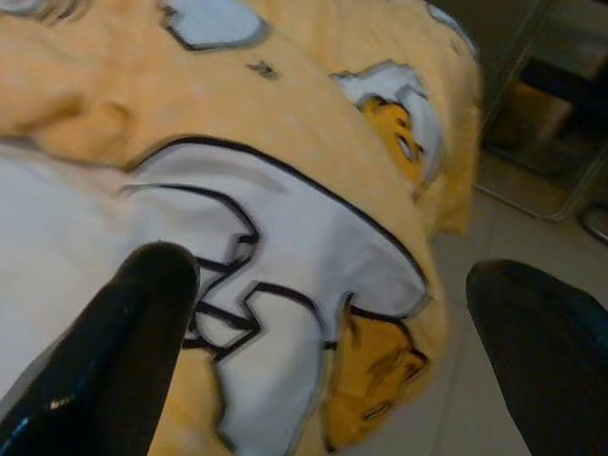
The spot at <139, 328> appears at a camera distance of 7 centimetres.
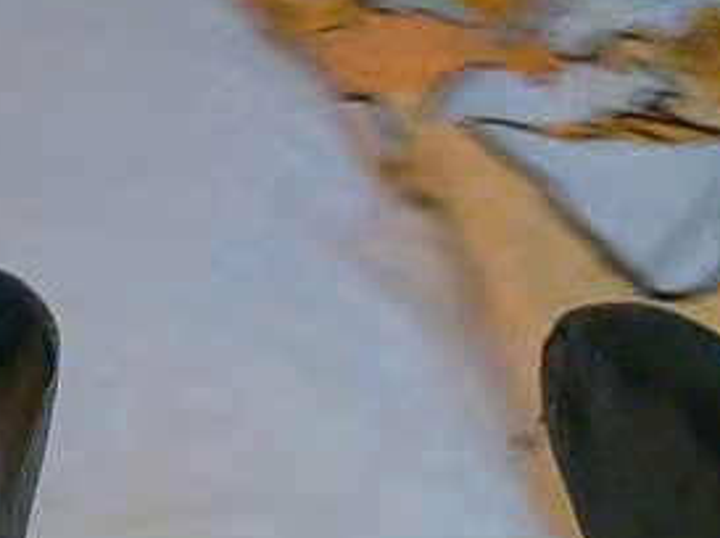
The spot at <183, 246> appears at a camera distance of 50 centimetres.
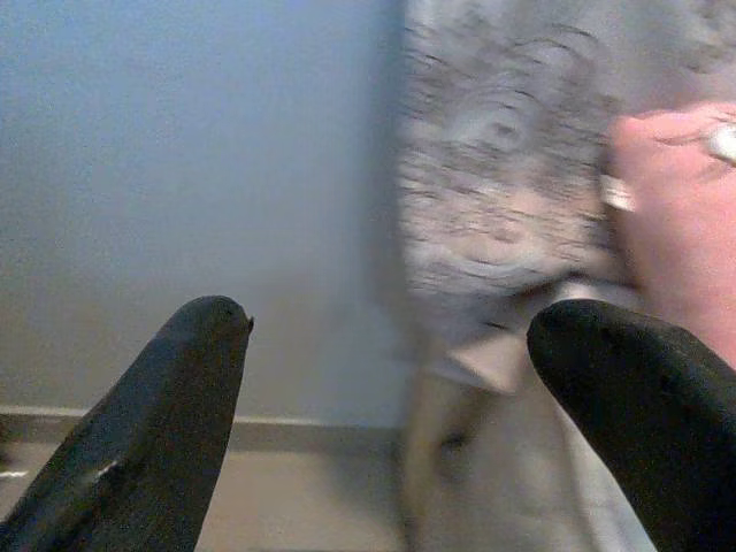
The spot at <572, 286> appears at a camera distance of 37 centimetres.
